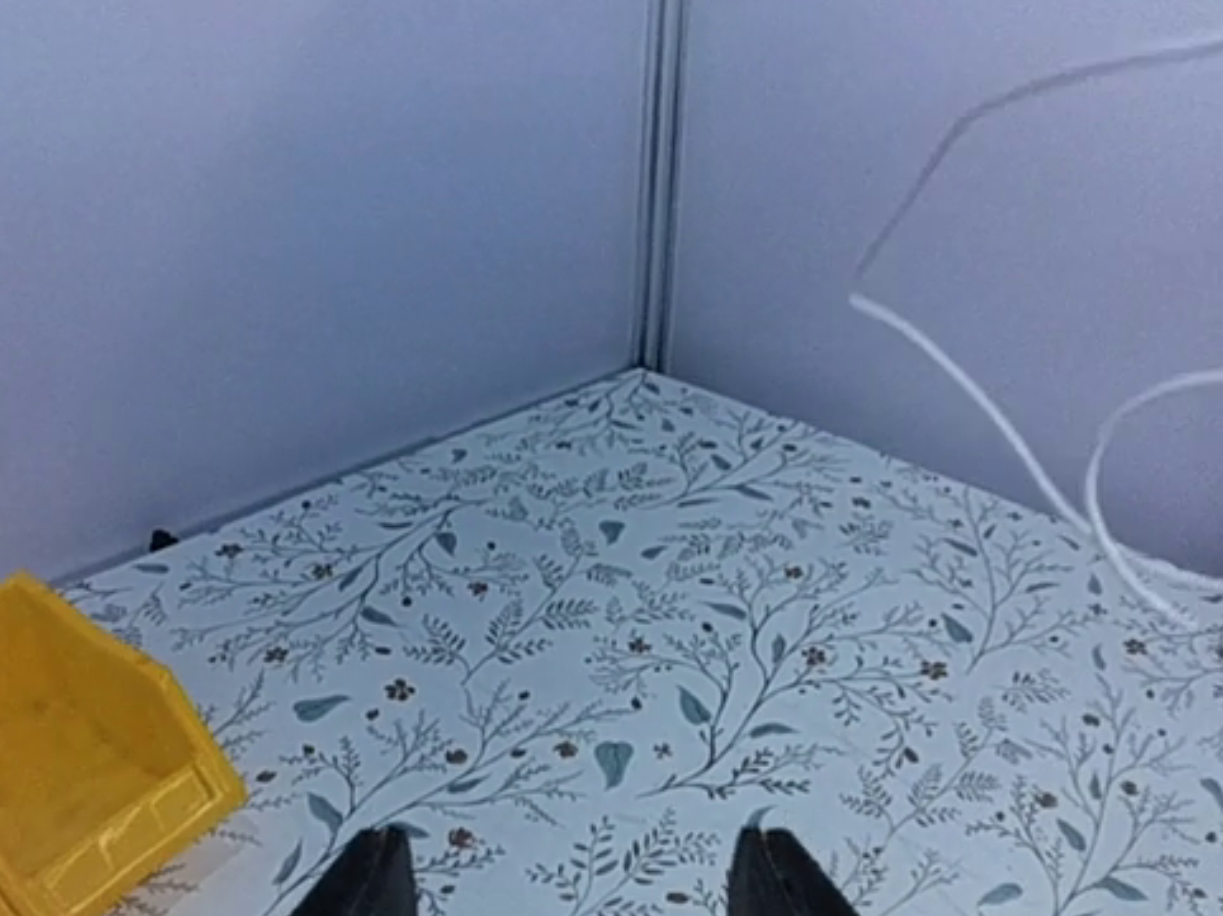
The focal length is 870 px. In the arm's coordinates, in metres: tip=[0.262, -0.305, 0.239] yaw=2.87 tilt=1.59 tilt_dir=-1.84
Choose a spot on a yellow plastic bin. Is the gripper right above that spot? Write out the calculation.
Yellow plastic bin: pixel (62, 752)
Going straight down, the gripper lands: below the picture
Error right in the picture ≈ -0.255 m
Error up in the picture ≈ 0.210 m
Picture right, in the arm's axes = (cos(yaw), sin(yaw)) = (cos(2.87), sin(2.87)) = (-0.963, 0.268)
Picture up, in the arm's axes = (-sin(yaw), cos(yaw)) = (-0.268, -0.963)
Move = error right × picture right + error up × picture up = -0.255 × (-0.963, 0.268) + 0.210 × (-0.268, -0.963) = (0.189, -0.271) m
Target = tip + move = (0.262, -0.305) + (0.189, -0.271) = (0.451, -0.576) m
Distance to move = √(0.189² + (-0.271)²) = 0.330 m
Lined up (within 0.02 m)? 0.330 ≥ 0.02, so no
